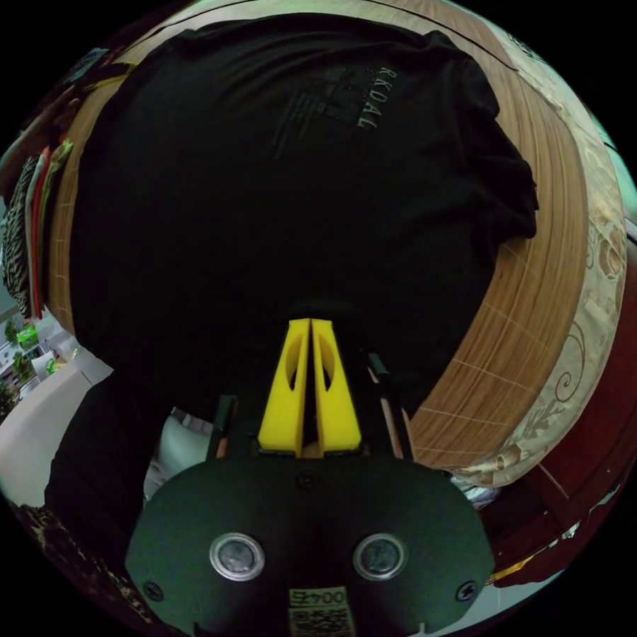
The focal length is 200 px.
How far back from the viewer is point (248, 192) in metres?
0.174

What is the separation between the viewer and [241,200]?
0.577 feet

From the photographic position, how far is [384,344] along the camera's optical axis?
0.218 meters

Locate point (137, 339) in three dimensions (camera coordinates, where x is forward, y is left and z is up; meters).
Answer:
(0.225, 0.280, -0.028)

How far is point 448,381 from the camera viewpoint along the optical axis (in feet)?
0.821

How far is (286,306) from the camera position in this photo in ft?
0.687

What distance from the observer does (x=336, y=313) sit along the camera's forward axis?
0.208m

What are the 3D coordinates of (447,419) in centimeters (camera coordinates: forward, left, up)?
(27.2, -22.7, -17.2)

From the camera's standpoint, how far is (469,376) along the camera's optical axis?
0.247 m

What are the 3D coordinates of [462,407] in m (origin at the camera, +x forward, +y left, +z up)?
(0.264, -0.252, -0.150)

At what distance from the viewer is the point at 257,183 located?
17.1 centimetres

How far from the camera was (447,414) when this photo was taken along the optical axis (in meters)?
0.269
